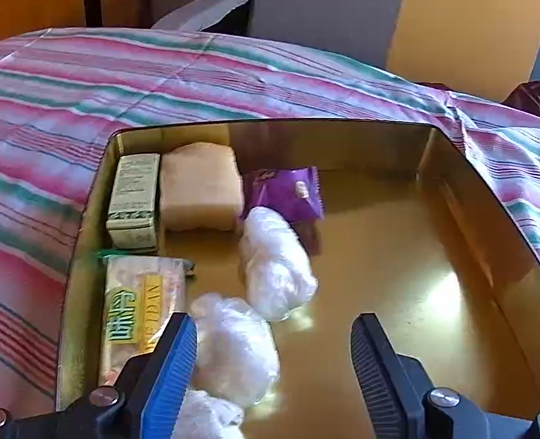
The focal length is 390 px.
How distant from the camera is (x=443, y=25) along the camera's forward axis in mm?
806

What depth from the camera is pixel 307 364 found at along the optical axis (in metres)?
0.216

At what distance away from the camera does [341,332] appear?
23.2 centimetres

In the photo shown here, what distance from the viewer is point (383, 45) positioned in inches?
34.77

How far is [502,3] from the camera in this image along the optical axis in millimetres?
726

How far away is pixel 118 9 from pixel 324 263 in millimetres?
1196

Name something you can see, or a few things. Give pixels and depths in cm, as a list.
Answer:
- pale sponge (199, 188): 26.2 cm
- purple packet (285, 194): 26.9 cm
- yellow packet (136, 314): 19.7 cm
- green box (134, 200): 25.1 cm
- gold tray (409, 283): 26.1 cm

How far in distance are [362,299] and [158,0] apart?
1412 mm

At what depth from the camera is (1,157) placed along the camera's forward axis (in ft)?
1.062

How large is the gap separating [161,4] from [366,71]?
1.117 m

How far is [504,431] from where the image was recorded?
6.2 cm

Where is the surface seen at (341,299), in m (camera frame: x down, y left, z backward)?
(0.052, -0.047, -0.249)

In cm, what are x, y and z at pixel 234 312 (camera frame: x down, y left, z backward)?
(4.9, 1.9, -20.2)

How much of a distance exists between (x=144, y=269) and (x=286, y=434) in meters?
0.125

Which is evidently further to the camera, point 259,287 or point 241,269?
point 241,269

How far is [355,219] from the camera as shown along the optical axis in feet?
0.980

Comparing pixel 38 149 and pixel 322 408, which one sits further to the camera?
pixel 38 149
